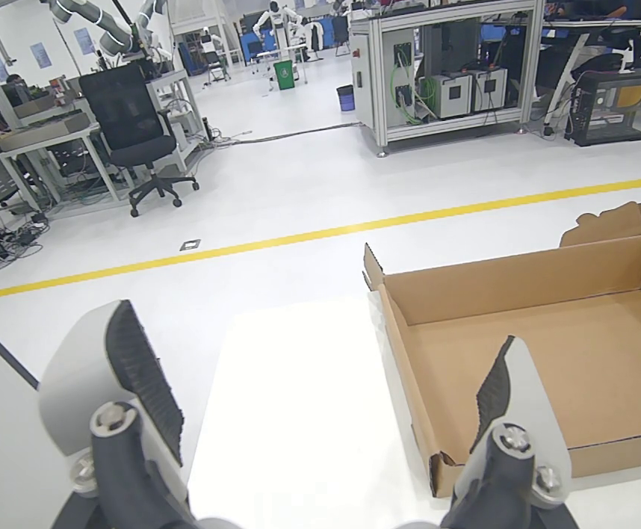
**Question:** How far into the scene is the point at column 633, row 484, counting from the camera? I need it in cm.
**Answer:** 23.6 centimeters

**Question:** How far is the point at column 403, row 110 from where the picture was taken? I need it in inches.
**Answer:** 123.7 inches

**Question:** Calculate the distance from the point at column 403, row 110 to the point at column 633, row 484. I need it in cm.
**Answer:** 326.6 centimeters

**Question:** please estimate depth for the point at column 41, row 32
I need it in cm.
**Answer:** 377.3 centimeters

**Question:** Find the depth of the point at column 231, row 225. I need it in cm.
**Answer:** 254.8 centimeters

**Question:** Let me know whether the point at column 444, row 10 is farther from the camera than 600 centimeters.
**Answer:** no

